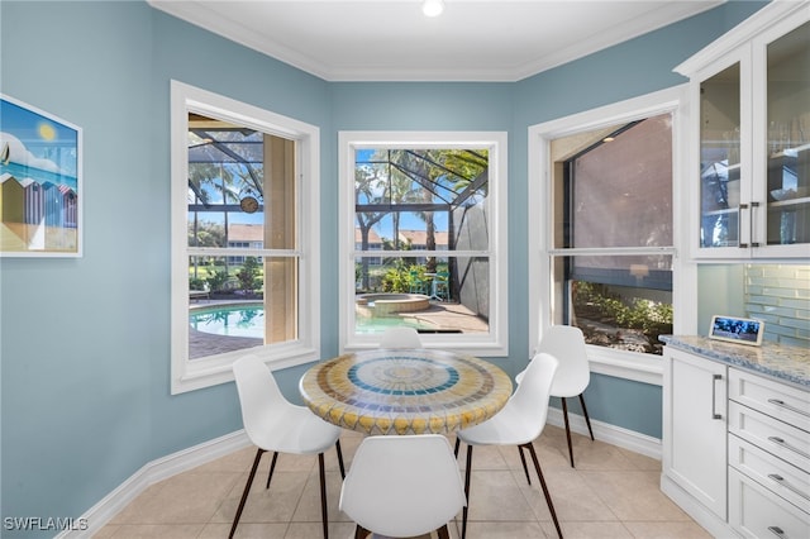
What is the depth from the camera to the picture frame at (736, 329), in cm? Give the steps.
Edges: (709, 326), (763, 334)
True size across the line of sight ≈ 28.7 cm
Apparent size = √((763 − 709)² + (334 − 326)²) = 55 px
Focal length ≈ 340 px
Depth = focal length × true size / apparent size = 340 × 28.7 / 55 = 177.4 cm
